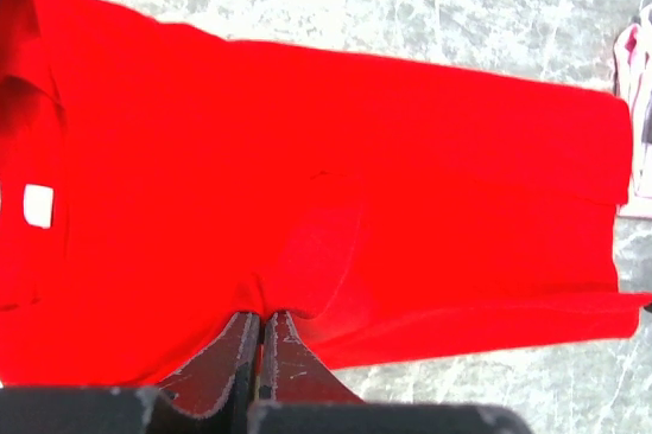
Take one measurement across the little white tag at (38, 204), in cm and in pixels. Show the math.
Actual size ≈ 2.7 cm
Edges: (38, 185), (38, 225)
Size in pixels = 225 − 185 = 40 px
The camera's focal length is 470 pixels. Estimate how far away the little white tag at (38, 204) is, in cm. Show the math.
Distance from the camera = focal length × actual size ÷ size in pixels = 470 × 2.7 ÷ 40 = 31.7 cm
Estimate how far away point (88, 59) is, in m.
0.32
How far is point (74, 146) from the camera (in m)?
0.32
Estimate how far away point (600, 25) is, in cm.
51.5
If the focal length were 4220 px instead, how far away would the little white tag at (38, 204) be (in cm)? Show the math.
Distance from the camera = focal length × actual size ÷ size in pixels = 4220 × 2.7 ÷ 40 = 284.9 cm
